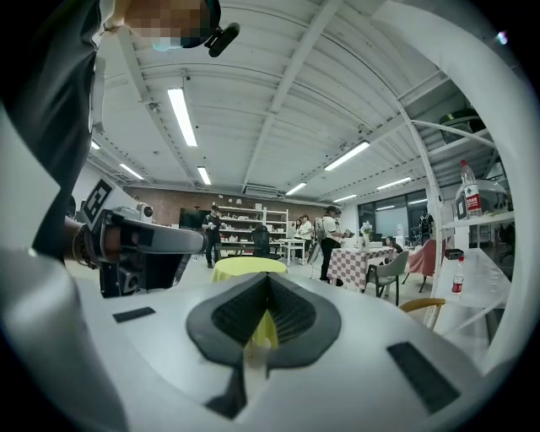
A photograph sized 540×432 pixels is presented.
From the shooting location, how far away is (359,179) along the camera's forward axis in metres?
3.778

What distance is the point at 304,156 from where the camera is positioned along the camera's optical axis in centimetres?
292.6

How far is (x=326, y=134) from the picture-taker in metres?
1.931

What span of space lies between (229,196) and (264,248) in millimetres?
3006

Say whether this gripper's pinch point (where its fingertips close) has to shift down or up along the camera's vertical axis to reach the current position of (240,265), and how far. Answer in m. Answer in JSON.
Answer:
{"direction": "down", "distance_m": 0.393}

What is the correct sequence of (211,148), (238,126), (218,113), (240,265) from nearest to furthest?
(240,265), (218,113), (238,126), (211,148)

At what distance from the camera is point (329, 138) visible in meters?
2.225

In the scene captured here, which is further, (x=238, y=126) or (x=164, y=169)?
(x=164, y=169)

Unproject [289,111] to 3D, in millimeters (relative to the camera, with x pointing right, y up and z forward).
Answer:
(324, 1618, 1729)

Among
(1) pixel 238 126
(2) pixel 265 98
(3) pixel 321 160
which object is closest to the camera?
(2) pixel 265 98

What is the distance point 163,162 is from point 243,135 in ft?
9.119

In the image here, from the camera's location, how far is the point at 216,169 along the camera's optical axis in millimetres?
3616

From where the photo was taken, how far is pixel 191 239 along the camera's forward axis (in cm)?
12.6

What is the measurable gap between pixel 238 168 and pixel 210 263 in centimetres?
274.1

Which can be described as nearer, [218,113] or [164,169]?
[218,113]

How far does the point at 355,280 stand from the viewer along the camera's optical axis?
4.139 feet

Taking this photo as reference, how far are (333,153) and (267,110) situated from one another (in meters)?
1.817

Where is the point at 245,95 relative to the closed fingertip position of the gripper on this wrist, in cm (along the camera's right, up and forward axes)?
(-34.1, 175.5, 135.3)

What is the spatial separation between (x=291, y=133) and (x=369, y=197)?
13.744 ft

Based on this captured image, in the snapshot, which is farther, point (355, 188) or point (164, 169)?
point (355, 188)

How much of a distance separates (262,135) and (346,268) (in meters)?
2.469

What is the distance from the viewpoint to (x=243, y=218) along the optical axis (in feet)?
15.417

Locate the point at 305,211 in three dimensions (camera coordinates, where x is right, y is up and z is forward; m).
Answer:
(1.562, 0.024, 5.511)

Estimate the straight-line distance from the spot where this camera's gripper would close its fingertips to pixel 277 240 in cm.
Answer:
492.5

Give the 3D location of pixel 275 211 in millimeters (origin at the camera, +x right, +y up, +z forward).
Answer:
(235, 23, 5207)

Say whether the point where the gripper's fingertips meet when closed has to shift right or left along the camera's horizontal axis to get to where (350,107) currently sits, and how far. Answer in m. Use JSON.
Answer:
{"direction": "right", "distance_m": 1.265}

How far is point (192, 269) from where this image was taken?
2560 mm
